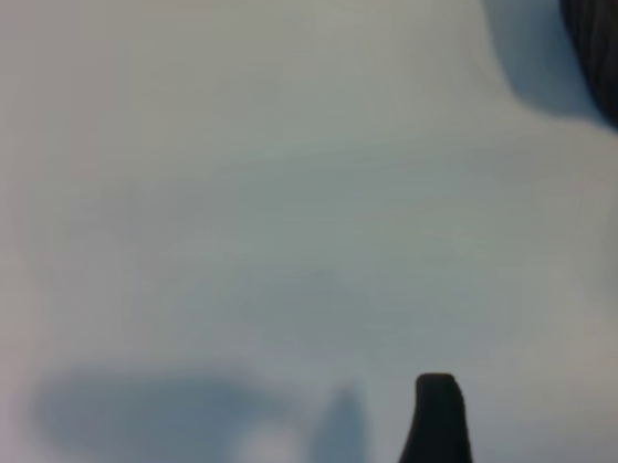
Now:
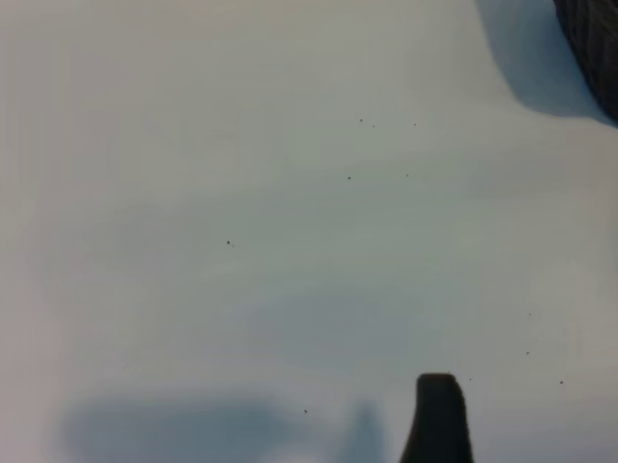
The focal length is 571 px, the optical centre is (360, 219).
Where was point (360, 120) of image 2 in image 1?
[357, 106]
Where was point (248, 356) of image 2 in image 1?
[232, 343]
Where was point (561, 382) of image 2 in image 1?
[546, 383]
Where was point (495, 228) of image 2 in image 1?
[488, 224]
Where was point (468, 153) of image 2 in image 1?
[464, 146]
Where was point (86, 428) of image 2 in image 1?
[63, 409]
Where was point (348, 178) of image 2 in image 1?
[342, 165]
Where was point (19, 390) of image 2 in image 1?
out of view
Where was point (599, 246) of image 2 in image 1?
[591, 248]
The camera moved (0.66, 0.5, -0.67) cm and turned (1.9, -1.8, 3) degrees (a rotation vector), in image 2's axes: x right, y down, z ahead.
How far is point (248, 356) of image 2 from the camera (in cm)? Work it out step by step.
In image 1: (232, 343)
Lens distortion: small
Without the rotation = (232, 343) rotated by (-1.9, 1.8, -3) degrees = (257, 368)
Parallax in y = 368 − 356 = 12 px
Pixels from centre = 368 − 219 = 149 px
Depth = (focal length × move down − pixels from centre × move ahead) / parallax = (571 × 0.5 − 149 × (-0.67)) / 12 = (285.5 − (-99.83)) / 12 = 385.33 / 12 = 32.1 cm
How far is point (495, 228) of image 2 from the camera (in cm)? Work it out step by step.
In image 1: (488, 224)
Lens distortion: small
Without the rotation = (488, 224) rotated by (-1.9, 1.8, -3) degrees = (508, 236)
Parallax in x = 508 − 495 = 13 px
Pixels from centre = 508 − 360 = 148 px
Depth = (focal length × move right − pixels from centre × move ahead) / parallax = (571 × 0.66 − 148 × (-0.67)) / 13 = (376.86 − (-99.16)) / 13 = 476.02 / 13 = 36.6 cm
